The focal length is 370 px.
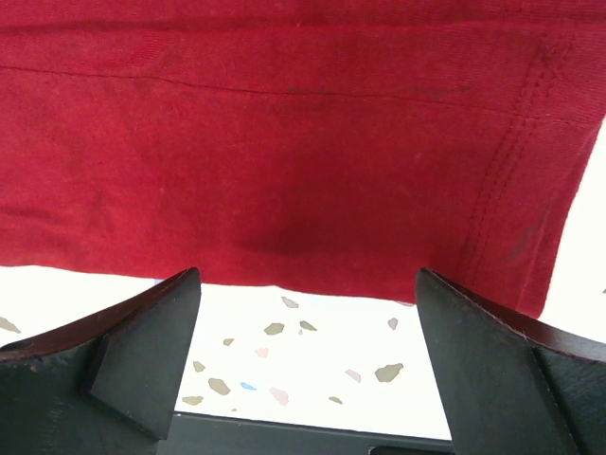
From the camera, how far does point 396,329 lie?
0.612ft

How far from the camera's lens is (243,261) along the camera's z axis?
0.571 feet

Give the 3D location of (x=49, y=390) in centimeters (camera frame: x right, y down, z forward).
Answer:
(-4.5, 2.7, 6.4)

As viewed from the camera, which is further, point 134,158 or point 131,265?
point 131,265

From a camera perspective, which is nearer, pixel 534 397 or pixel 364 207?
pixel 534 397

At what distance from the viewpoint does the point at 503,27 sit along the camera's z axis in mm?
108

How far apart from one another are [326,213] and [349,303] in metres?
0.053

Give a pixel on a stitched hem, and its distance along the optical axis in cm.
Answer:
(516,171), 13.0 cm

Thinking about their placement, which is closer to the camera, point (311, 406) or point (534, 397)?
point (534, 397)

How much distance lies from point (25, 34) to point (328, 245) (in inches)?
5.42

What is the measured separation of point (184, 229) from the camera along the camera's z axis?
170 millimetres

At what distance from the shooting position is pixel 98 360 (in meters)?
0.078

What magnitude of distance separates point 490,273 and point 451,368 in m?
0.058

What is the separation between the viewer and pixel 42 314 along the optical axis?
0.759 feet

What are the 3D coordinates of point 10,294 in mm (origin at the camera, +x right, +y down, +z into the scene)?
(-183, 37, 225)

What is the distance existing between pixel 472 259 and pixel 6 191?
8.42 inches

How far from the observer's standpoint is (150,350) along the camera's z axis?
10.2cm

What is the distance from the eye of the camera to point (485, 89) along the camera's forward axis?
0.118 meters
